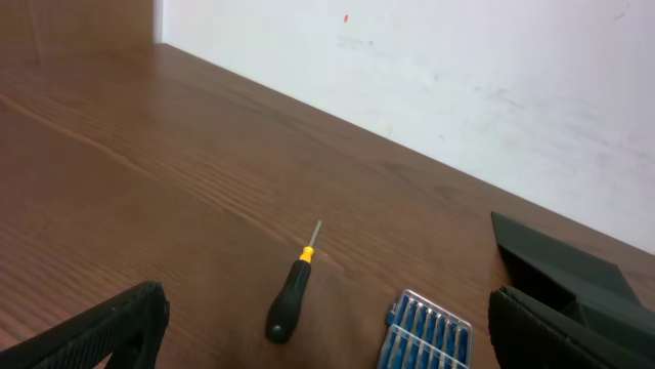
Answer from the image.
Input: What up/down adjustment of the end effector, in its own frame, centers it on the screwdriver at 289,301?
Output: down 12.6 cm
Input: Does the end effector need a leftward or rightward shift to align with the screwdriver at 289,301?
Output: left
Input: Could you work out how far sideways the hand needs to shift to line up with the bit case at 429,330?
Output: right 8.7 cm
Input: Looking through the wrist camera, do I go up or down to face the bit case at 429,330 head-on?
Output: down
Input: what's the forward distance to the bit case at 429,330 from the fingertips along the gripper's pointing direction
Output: approx. 13.3 cm
